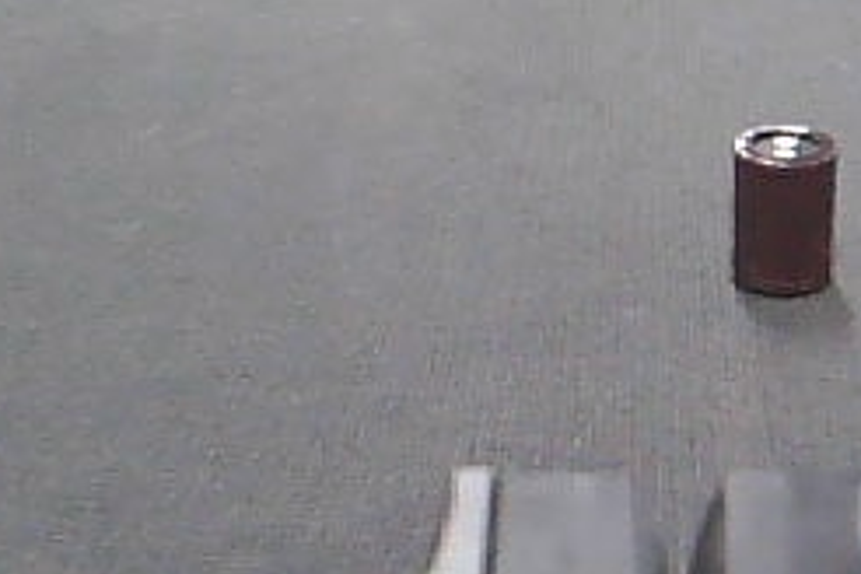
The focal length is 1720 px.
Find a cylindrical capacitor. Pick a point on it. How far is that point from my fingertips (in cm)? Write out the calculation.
Where the fingertips would meet: pixel (679, 555), depth ≈ 12.0 cm
Cylindrical capacitor: pixel (785, 166), depth ≈ 47.7 cm
Forward = object depth − fingertip depth = 47.7 − 12.0 = 35.7 cm
Right of the fingertips ≈ 3.0 cm
Down from the fingertips ≈ -1.9 cm
Distance = √(forward² + right² + down²) = √(35.7² + 3.0² + (-1.9)²) = 35.9 cm
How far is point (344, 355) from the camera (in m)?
0.46
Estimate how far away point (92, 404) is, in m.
0.44
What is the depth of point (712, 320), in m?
0.48
